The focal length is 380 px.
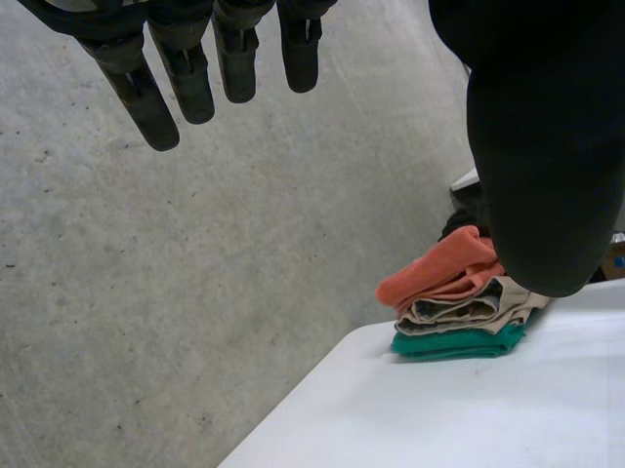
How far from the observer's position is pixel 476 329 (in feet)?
1.844

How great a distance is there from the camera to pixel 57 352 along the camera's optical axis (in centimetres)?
52.5

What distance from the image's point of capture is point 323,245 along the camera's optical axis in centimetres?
99.3

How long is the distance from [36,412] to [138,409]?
13.0 cm

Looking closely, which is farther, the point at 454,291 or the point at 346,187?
the point at 346,187

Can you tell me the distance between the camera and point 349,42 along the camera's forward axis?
141.9 centimetres

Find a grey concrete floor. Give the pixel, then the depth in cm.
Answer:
(146, 292), 63.6 cm

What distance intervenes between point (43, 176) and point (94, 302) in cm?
20.6

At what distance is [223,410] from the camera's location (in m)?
0.670

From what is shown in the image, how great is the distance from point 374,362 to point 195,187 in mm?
487

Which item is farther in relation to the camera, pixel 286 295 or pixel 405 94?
pixel 405 94

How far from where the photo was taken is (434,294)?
0.599 m

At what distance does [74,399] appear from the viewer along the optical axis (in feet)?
1.719

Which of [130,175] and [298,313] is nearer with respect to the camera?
[130,175]

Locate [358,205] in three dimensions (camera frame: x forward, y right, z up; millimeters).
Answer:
(1160, 137, 97)

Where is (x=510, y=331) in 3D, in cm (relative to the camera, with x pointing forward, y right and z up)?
(53.8, 27.8, -13.4)

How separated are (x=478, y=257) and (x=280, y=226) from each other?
47.8 cm

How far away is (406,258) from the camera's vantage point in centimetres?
126.7
